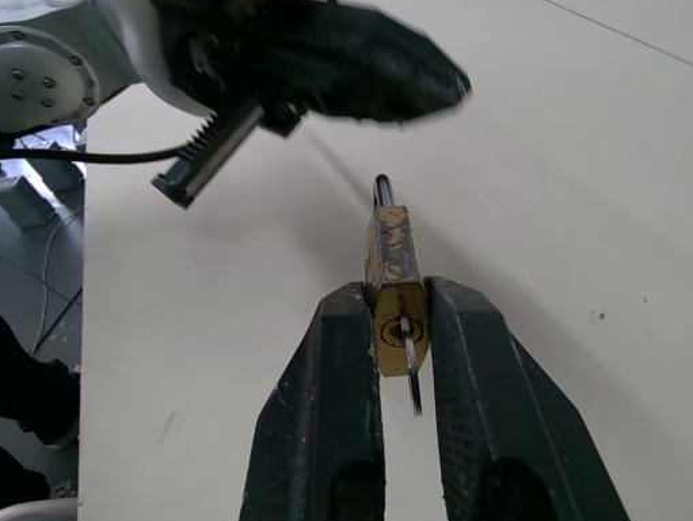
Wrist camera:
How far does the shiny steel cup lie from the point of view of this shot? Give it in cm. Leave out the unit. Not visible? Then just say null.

null

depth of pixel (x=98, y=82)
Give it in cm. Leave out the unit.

22.9

